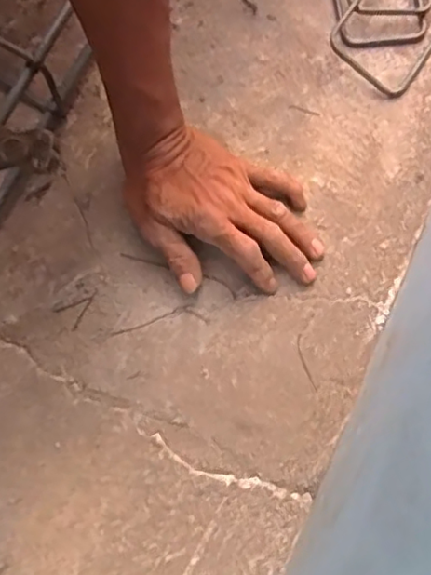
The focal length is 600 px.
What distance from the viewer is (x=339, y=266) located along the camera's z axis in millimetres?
476

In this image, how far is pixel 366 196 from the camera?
1.617 ft

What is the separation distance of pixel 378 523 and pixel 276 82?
379 mm

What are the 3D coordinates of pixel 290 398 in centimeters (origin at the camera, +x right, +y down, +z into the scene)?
(5.8, 8.5, 45.3)

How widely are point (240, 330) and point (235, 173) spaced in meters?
0.124

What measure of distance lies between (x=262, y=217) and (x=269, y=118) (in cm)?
10.6

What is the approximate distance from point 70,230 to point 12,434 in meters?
0.166

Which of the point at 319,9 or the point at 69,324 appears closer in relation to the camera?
the point at 69,324

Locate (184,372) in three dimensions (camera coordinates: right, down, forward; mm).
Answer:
(-23, 66, 467)

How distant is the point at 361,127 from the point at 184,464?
12.33 inches

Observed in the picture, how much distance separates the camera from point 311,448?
44.3 cm

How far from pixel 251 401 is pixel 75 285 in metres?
0.167

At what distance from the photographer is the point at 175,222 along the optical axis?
457mm

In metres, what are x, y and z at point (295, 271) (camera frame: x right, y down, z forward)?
(0.064, -0.013, 0.466)

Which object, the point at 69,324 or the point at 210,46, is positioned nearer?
the point at 69,324

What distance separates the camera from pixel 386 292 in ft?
1.525

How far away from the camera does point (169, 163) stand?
1.516 feet

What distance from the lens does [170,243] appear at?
0.463 meters

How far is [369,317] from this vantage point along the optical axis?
46.1 cm

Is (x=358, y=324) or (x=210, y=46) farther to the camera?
(x=210, y=46)

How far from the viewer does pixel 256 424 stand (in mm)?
452
